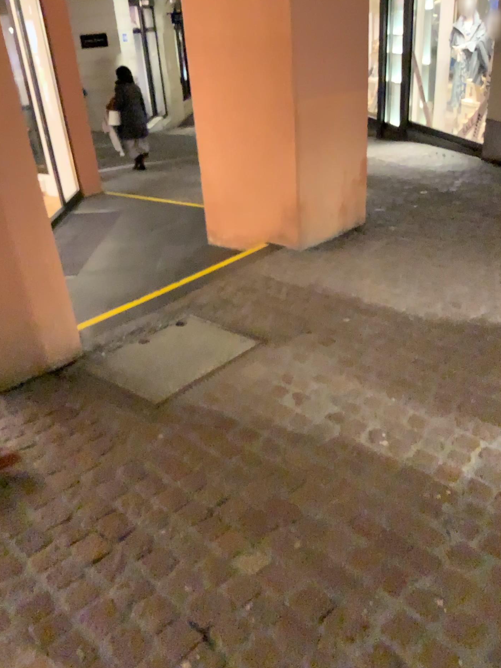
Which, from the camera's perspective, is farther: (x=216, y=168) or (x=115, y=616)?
(x=216, y=168)

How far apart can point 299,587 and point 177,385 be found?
1203 millimetres

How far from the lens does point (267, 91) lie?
3.84 meters

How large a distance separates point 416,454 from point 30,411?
1567 mm

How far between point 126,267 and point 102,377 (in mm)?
1932

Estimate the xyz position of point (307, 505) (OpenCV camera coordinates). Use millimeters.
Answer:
(187, 561, 1885)

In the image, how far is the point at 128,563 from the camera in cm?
167

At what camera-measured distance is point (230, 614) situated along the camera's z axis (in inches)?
60.1

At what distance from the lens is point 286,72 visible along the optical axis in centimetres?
367

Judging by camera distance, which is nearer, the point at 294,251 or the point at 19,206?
the point at 19,206

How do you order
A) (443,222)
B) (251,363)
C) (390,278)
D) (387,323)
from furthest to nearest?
(443,222) → (390,278) → (387,323) → (251,363)

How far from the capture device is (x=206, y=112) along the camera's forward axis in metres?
4.28

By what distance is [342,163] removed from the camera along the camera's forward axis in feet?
14.4

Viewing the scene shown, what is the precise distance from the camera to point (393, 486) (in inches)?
77.1

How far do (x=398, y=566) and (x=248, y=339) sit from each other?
153 centimetres

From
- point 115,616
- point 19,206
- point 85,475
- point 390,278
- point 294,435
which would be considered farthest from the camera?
point 390,278

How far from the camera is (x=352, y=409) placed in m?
2.38

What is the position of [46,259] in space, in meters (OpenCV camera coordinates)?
(-0.92, -0.33, 2.56)

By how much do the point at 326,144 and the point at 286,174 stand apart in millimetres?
408

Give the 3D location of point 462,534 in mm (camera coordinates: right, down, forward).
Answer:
(646, 611, 1756)

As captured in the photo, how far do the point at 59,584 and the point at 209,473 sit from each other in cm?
62

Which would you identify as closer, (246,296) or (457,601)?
(457,601)

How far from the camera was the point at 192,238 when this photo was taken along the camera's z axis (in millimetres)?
4976
